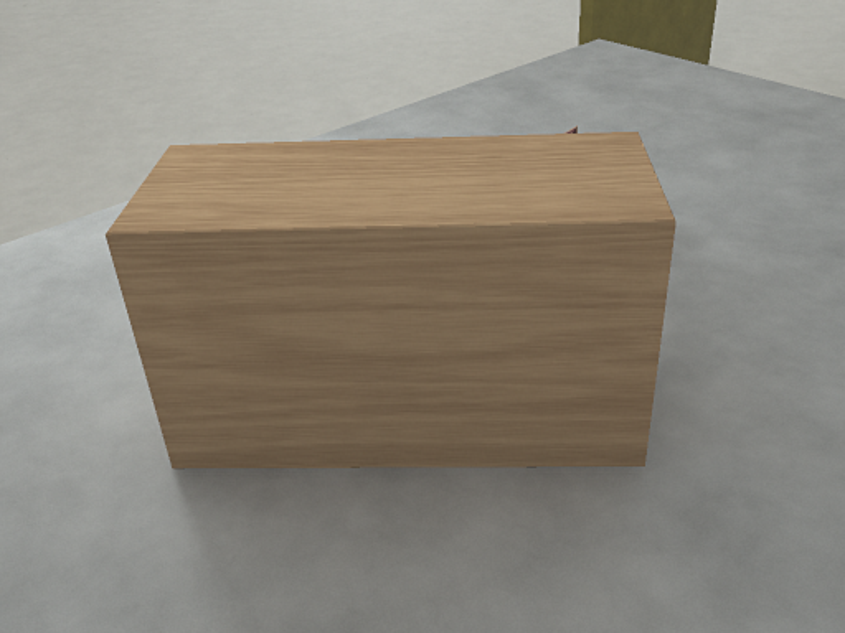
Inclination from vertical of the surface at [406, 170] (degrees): 90
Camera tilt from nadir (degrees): 56
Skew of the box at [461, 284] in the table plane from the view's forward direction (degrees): 86
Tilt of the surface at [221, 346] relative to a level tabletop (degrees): 90
